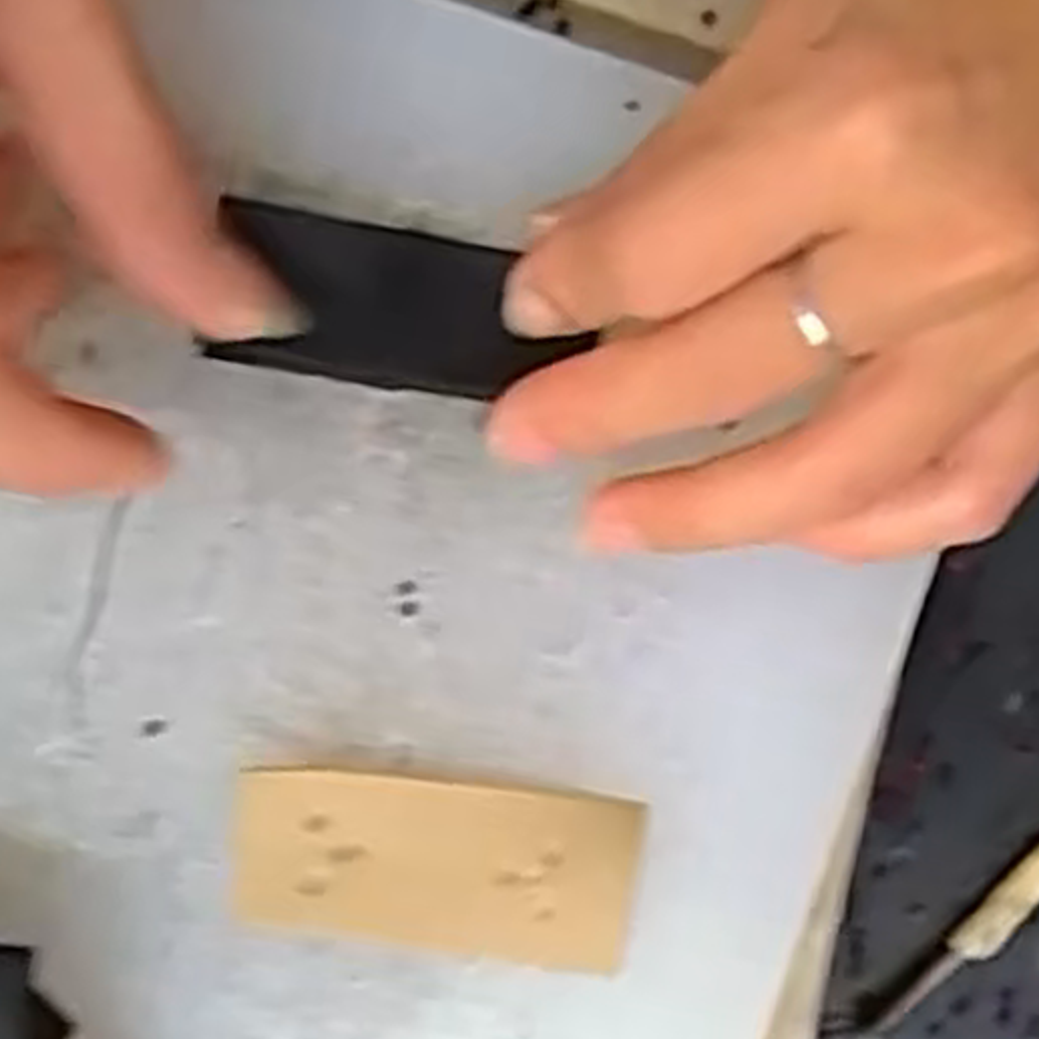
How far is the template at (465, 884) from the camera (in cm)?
24.7
